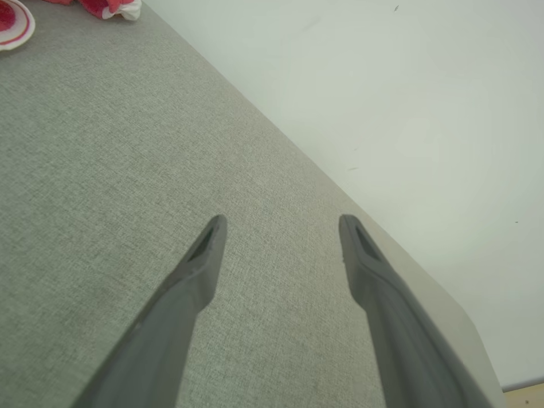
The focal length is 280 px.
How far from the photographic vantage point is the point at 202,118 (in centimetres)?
29.7

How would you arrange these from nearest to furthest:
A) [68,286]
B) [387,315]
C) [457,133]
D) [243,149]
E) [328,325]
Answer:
[387,315]
[68,286]
[328,325]
[243,149]
[457,133]

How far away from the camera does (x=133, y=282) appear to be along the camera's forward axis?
0.538 ft

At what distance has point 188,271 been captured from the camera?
0.080 m

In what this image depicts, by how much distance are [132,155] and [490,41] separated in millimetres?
596

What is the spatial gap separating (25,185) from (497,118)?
0.706 metres

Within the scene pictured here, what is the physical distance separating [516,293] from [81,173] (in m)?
1.053

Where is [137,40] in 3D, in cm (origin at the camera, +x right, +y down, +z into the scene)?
(-14.7, -17.8, 30.8)

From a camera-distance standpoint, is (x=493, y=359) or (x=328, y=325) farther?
(x=493, y=359)

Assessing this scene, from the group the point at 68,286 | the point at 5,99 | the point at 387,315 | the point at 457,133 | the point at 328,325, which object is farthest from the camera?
the point at 457,133

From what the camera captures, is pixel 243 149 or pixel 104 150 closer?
pixel 104 150

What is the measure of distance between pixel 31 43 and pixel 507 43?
0.656 m

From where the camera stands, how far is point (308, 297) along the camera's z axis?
250mm

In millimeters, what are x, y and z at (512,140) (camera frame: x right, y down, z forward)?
(490, -131, 544)

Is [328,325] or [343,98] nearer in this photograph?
[328,325]

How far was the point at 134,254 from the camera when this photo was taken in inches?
6.80

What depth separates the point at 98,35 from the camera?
0.267m

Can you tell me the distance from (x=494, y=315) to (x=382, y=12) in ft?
3.005

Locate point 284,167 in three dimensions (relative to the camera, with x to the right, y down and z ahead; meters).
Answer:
(0.016, -0.047, 0.362)

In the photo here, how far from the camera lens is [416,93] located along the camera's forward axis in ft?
1.729

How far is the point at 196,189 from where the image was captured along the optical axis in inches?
9.12

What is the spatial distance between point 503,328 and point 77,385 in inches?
45.40

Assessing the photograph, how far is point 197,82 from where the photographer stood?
0.342m
